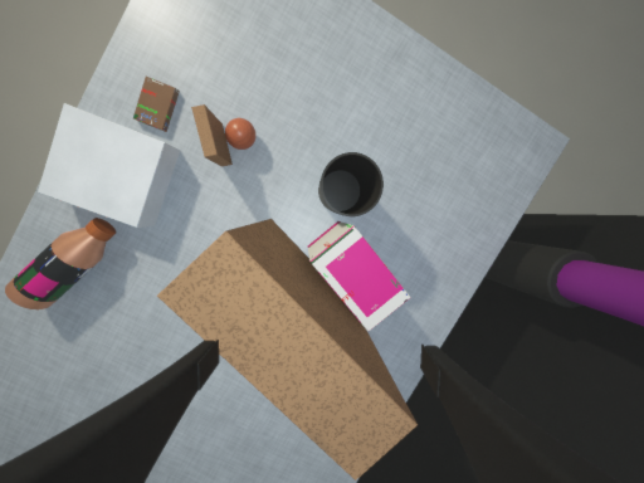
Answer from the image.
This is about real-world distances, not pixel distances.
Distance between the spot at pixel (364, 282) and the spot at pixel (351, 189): 16cm
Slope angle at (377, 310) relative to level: 0 degrees
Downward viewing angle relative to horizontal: 82 degrees
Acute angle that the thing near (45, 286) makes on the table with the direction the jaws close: 42 degrees
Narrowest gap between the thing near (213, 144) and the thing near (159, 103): 5cm
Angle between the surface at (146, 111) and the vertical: 90 degrees
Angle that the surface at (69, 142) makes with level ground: 0 degrees
